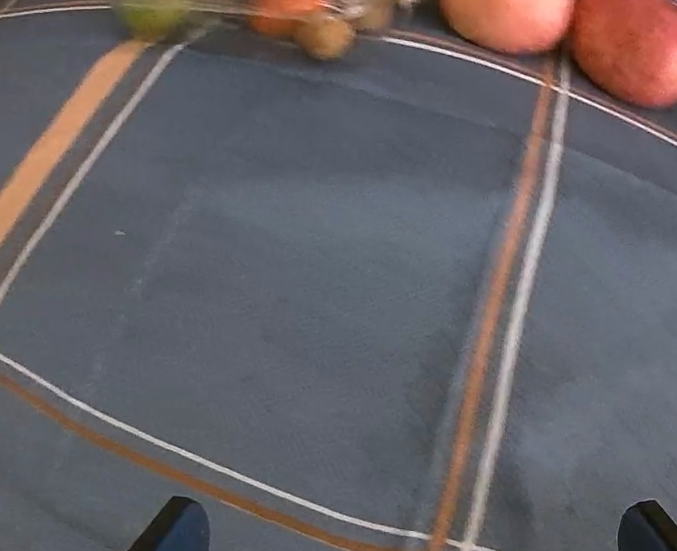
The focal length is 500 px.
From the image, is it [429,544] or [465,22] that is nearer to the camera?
[429,544]

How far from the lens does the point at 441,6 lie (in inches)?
9.25

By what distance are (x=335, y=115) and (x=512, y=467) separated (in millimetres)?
158

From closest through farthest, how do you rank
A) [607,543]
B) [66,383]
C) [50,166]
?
[607,543], [66,383], [50,166]

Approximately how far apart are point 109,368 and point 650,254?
0.699 ft

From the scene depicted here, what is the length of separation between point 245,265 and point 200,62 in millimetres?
127

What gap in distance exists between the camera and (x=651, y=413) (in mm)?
147

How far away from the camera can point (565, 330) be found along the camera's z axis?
6.39 inches

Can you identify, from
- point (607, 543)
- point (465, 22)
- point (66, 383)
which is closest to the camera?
point (607, 543)

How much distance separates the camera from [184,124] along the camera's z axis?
209 mm

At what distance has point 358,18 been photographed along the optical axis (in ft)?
0.730

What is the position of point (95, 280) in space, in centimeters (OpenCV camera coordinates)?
(-9.3, -0.1, 17.3)

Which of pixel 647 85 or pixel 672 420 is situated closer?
pixel 672 420

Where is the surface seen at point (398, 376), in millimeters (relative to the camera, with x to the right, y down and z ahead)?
(19, 32, 155)

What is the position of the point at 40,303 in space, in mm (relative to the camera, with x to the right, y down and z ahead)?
(-117, 6, 169)

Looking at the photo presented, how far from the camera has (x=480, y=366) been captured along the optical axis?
0.157 m

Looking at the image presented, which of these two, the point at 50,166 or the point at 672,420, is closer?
the point at 672,420

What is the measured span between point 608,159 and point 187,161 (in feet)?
0.608

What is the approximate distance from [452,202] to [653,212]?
3.70 inches

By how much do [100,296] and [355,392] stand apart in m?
0.101

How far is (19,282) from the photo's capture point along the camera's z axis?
0.571 ft

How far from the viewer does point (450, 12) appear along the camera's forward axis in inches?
9.09

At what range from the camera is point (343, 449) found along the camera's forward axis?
144 millimetres
